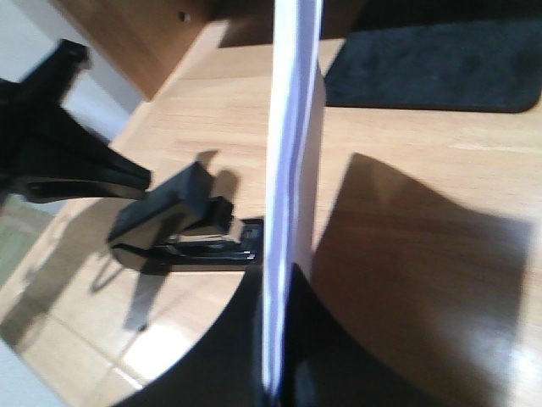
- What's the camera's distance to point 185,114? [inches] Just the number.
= 19.5
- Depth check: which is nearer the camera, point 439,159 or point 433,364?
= point 433,364
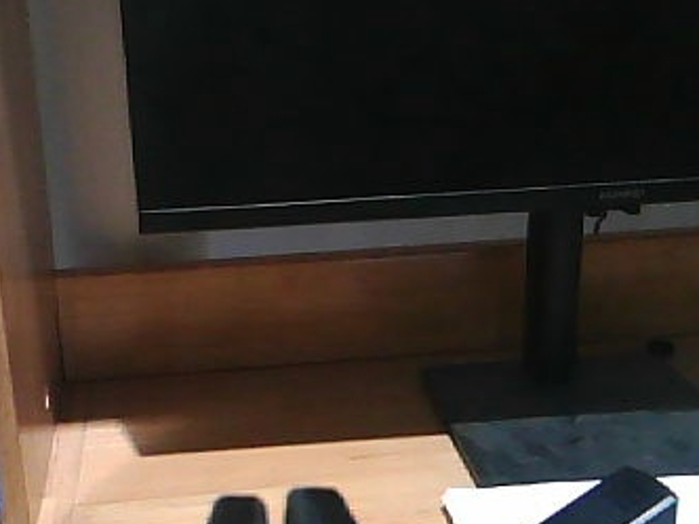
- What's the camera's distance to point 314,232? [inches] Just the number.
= 30.2
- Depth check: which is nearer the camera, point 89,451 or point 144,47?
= point 144,47
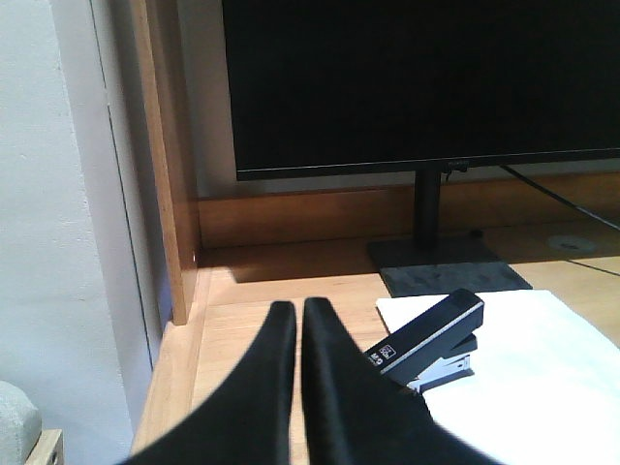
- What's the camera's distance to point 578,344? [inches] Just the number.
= 19.1
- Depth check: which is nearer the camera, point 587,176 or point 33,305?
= point 33,305
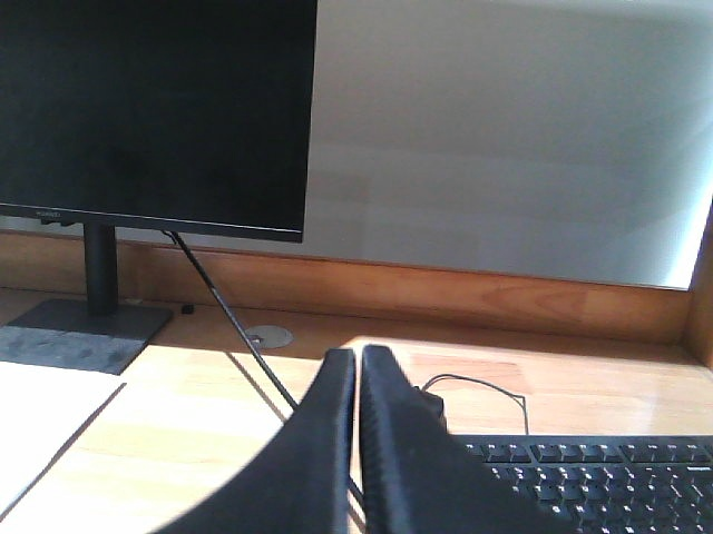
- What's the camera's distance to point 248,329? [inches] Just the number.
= 27.9
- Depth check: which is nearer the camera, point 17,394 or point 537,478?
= point 537,478
